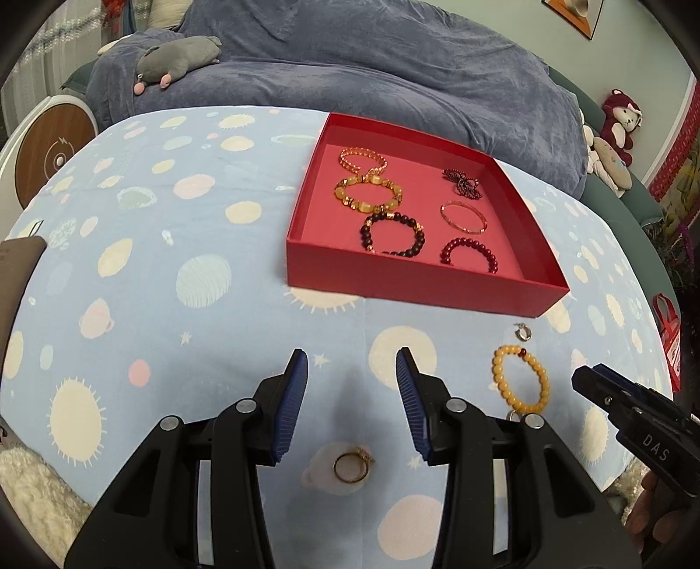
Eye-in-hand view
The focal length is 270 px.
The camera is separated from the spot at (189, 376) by 14.1 cm.
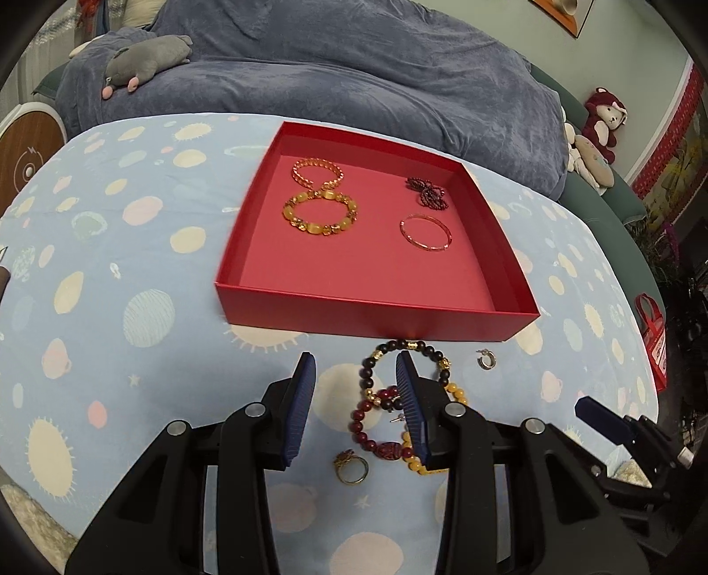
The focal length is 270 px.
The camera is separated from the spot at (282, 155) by 30.6 cm.
